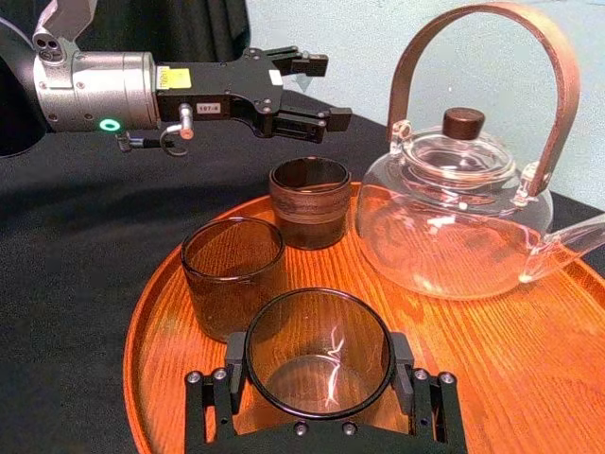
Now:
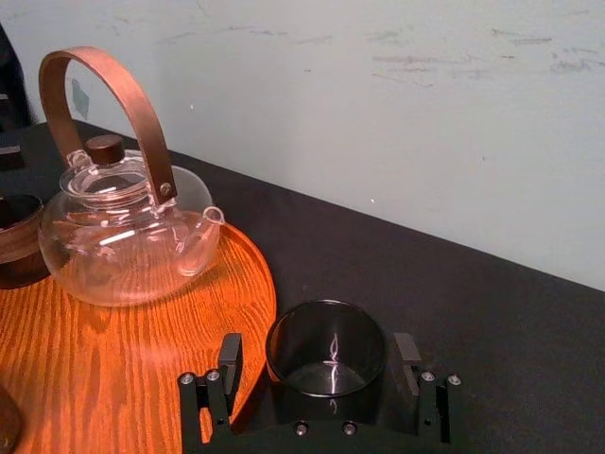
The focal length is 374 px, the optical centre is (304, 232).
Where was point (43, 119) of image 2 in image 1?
hidden
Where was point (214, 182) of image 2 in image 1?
hidden
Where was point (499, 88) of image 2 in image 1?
out of view
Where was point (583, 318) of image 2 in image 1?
out of view
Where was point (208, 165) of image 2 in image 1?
hidden
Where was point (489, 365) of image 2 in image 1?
out of view
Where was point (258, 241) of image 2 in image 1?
hidden
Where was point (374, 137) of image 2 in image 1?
out of view
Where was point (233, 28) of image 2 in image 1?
out of view
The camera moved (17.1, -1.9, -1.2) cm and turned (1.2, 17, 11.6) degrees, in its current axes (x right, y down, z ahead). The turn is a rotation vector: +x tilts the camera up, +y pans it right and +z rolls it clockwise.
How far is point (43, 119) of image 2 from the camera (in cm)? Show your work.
Match in image 1: hidden, so can't triangulate
Depth ≈ 93.7 cm
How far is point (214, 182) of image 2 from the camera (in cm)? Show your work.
Match in image 1: hidden, so can't triangulate
Depth ≈ 52.0 cm
